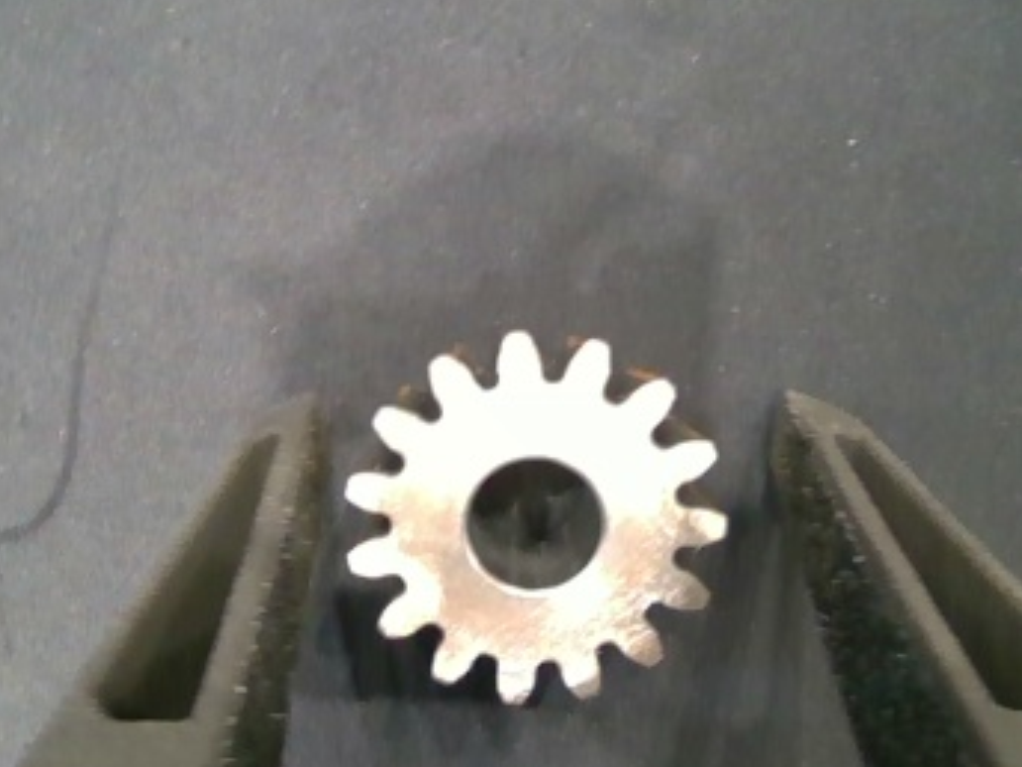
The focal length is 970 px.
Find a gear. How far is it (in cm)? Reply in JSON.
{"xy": [554, 500], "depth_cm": 12.5}
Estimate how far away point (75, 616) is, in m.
0.136
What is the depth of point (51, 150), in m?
0.126
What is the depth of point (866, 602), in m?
0.094
